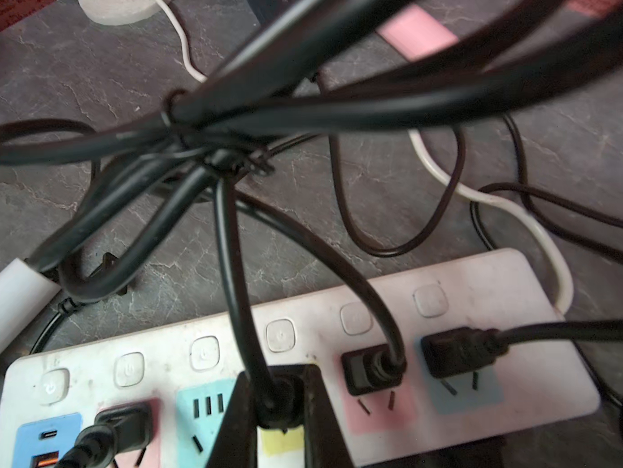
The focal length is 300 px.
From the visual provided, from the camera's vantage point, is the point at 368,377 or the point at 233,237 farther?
the point at 368,377

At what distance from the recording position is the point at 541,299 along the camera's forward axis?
0.575 feet

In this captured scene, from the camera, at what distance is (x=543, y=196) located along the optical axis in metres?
0.220

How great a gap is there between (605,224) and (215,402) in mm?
270

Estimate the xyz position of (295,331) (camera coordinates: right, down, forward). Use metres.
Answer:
(-0.010, 0.049, 0.168)

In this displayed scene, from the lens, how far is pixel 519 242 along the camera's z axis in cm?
21.9

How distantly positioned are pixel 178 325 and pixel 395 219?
0.159 meters

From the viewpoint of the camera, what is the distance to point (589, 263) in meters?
0.214

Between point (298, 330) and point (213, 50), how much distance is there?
276 mm

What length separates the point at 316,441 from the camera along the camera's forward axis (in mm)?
65

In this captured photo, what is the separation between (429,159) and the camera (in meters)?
0.220

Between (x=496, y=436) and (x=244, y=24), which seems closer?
(x=496, y=436)

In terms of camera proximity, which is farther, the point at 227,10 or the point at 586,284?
the point at 227,10

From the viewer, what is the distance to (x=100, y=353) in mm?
162

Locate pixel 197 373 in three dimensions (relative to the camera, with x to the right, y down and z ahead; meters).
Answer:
(-0.061, 0.069, 0.159)

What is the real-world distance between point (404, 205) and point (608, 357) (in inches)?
5.39

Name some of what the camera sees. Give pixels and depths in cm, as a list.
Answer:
- power strip (487, 290): 17.6 cm

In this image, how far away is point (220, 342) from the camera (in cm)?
16.5
